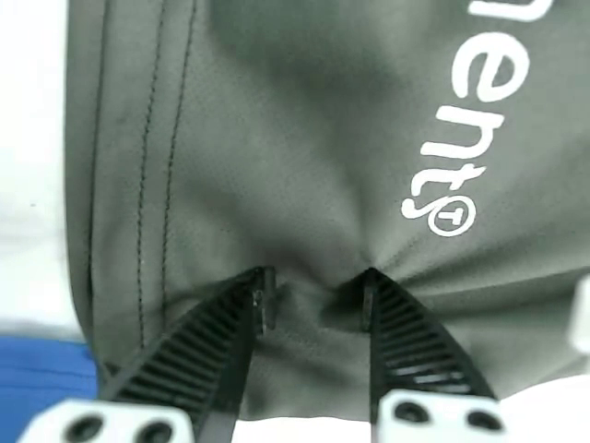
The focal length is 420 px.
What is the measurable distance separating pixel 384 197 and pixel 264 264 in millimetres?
40

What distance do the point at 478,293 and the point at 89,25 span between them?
0.13 meters

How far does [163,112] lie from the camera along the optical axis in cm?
10.1

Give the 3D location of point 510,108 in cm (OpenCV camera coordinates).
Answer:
(5.6, -2.9, 10.8)

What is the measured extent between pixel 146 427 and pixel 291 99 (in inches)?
3.03

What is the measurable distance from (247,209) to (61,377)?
0.08 metres

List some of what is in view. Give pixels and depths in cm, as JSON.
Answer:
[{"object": "puckered cloth", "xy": [277, 139], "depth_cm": 10.6}]

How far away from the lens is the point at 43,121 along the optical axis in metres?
0.10

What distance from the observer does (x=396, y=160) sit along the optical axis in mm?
111

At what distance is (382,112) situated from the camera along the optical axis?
0.345 feet

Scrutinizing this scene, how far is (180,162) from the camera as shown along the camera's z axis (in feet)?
0.35

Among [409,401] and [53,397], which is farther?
[53,397]

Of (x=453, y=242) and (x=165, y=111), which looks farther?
(x=453, y=242)

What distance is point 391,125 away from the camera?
107 millimetres

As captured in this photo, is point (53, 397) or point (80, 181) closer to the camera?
point (80, 181)

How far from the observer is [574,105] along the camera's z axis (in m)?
0.11

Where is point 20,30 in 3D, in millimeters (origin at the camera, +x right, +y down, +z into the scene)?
(-63, -44, 95)

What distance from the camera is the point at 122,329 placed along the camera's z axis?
124 mm
